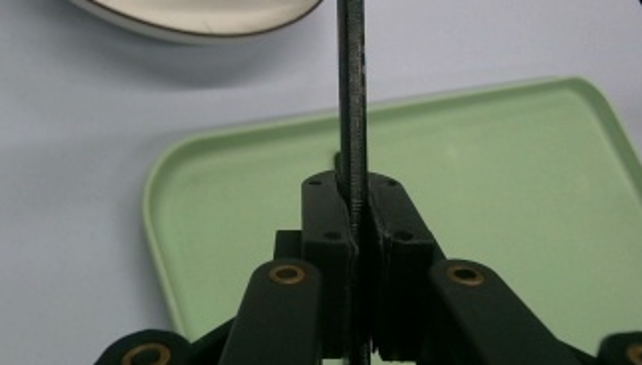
> Find the distance between pixel (486, 44) and the camera.
A. 56.0 cm
B. 33.8 cm
C. 92.9 cm
B
> Where along the depth axis is pixel (486, 302), counting from the camera?
A. 6.8 cm
B. 9.9 cm
C. 14.3 cm
D. 4.7 cm
A
> What distance separates pixel (84, 185) from the camera?
A. 11.7 cm
B. 17.0 cm
B
> Distance of pixel (171, 306) from the lens?
A. 120.6 cm
B. 15.8 cm
C. 61.3 cm
D. 31.2 cm
B
> So how far is pixel (486, 302) from pixel (111, 282)?
A. 9.5 cm
B. 14.4 cm
B
> How far back from the lens is pixel (56, 312)?
A. 15.0 cm
B. 139.4 cm
C. 31.6 cm
D. 66.4 cm
A
